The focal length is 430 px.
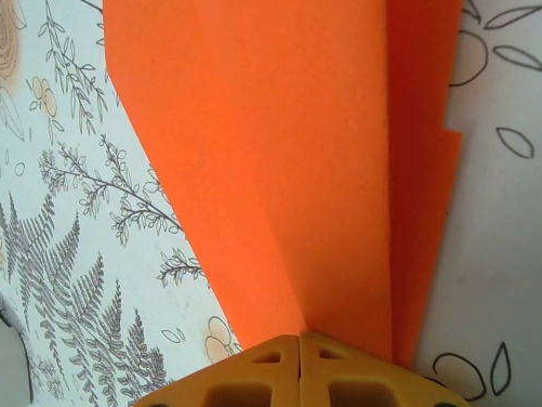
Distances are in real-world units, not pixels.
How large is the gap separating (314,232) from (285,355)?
2.4 centimetres

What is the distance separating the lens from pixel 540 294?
0.059m

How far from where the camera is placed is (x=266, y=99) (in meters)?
0.085

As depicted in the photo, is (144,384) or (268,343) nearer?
(268,343)

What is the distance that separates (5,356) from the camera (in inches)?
9.41

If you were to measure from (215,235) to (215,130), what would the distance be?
0.085 ft

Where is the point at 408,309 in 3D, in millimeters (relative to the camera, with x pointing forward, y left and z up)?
(74, -24, -19)

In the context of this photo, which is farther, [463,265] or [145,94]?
[145,94]

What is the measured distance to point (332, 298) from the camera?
0.277 ft

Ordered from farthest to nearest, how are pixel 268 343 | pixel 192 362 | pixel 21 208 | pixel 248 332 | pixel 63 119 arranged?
pixel 21 208, pixel 63 119, pixel 192 362, pixel 248 332, pixel 268 343

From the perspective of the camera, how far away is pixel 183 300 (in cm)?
12.4

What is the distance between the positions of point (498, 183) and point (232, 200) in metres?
0.058

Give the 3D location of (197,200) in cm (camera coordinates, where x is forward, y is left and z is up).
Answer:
(10.8, 1.8, 0.1)

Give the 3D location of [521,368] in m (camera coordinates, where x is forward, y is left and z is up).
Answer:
(0.063, -0.039, -0.026)

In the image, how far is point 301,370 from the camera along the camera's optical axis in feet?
0.242

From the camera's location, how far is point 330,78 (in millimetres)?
74

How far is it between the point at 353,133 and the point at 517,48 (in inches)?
1.10

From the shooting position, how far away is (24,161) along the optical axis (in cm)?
18.3

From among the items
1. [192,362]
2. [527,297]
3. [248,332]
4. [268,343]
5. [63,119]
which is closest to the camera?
[527,297]

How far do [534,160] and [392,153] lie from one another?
0.021 meters

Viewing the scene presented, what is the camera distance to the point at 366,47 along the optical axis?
0.224 feet

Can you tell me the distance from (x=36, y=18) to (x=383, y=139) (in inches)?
5.33

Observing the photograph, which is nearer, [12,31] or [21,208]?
[12,31]
